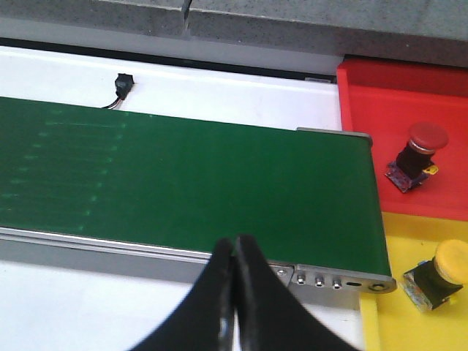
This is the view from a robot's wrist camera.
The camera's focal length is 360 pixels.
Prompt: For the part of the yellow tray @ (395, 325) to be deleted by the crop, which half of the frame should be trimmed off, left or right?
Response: Right.

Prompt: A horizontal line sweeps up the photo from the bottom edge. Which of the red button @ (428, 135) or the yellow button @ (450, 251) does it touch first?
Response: The yellow button.

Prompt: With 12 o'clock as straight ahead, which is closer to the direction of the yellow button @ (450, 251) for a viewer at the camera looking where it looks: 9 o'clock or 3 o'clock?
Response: 3 o'clock.

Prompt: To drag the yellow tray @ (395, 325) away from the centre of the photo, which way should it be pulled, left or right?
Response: Right.

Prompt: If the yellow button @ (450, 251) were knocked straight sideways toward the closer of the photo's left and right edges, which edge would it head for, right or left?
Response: Right.

